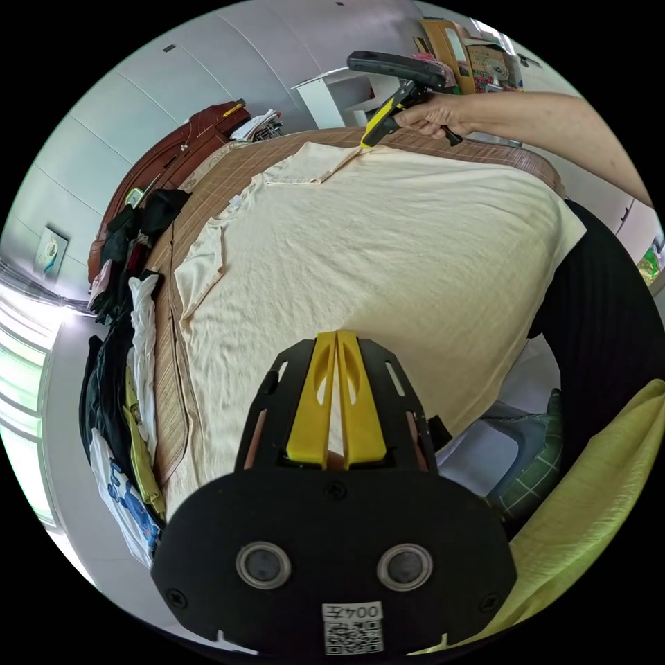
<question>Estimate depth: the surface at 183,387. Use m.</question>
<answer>Around 0.299 m.</answer>
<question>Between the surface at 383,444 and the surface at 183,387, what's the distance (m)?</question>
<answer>Roughly 0.391 m in a straight line.</answer>
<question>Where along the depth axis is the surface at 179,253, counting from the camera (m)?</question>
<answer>Maybe 0.546 m.</answer>
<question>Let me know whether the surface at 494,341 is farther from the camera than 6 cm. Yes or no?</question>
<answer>yes</answer>
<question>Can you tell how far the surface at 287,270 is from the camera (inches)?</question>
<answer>10.5 in, roughly.</answer>
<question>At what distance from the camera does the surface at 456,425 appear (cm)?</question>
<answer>Estimated at 12.5 cm.</answer>
